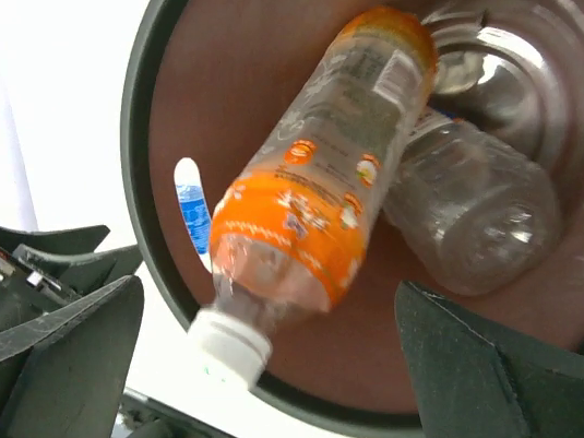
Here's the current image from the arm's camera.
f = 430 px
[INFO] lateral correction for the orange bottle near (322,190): right
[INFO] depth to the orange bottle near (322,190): 0.18 meters
